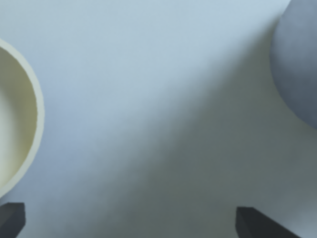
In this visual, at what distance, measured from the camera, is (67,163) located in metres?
0.171

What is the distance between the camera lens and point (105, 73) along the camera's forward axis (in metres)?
0.177

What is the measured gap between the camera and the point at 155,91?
174mm

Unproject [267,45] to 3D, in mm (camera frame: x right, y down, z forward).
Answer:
(50, -34, 175)

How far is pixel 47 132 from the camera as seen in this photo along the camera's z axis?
0.174 m

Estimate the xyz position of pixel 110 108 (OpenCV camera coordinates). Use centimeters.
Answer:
(-2.2, -0.5, 17.4)

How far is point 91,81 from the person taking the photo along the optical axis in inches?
6.97

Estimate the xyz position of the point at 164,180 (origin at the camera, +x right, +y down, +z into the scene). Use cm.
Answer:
(0.3, 2.7, 16.7)

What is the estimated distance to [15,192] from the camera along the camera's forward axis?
0.170 m

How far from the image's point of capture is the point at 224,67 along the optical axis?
6.85 inches

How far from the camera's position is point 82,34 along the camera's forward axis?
0.182 meters

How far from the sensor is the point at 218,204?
0.535 feet
